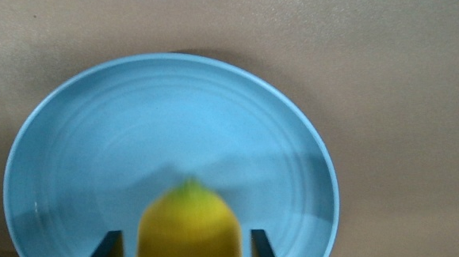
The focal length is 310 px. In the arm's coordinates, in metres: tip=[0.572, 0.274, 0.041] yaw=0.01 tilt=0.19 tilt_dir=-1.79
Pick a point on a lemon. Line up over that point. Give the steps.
Lemon: pixel (189, 255)
Going straight down, the gripper lands at: (187, 240)
Error right in the picture ~ 0.003 m
Error up in the picture ~ 0.009 m (as if seen from straight overhead; perspective puts the point's pixel below the landing spot)
Picture right, in the arm's axes = (cos(yaw), sin(yaw)) = (cos(0.01), sin(0.01)) = (1.000, 0.010)
Picture up, in the arm's axes = (-sin(yaw), cos(yaw)) = (-0.010, 1.000)
Move = error right * picture right + error up * picture up = 0.003 * (1.000, 0.010) + 0.009 * (-0.010, 1.000) = (0.003, 0.009) m
New position = tip + move = (0.572, 0.274) + (0.003, 0.009) = (0.575, 0.283) m
Length of the move = sqrt(0.003**2 + 0.009**2) = 0.009 m
Lined up before the move (within 0.02 m)? 0.009 < 0.02, so yes
